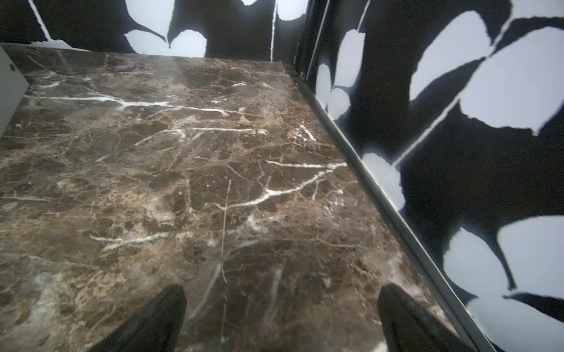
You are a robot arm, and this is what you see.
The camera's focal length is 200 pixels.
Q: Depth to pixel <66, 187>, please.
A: 18.8 centimetres
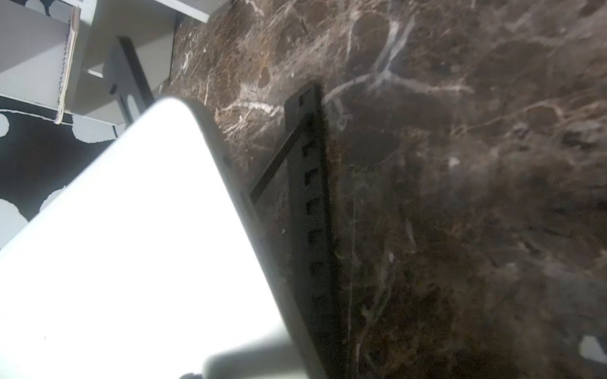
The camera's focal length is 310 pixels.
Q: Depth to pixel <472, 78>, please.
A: 13.2 centimetres
